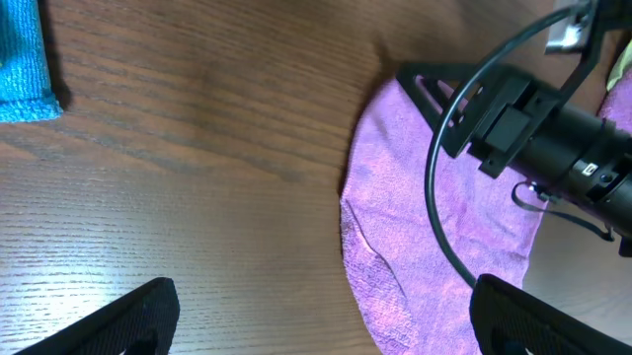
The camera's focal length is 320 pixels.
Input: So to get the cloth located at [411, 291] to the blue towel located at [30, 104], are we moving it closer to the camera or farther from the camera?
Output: closer
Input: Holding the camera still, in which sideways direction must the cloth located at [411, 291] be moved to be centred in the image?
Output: left
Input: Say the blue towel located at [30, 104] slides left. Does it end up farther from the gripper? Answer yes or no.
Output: yes
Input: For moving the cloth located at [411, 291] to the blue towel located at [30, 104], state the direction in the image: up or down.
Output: up
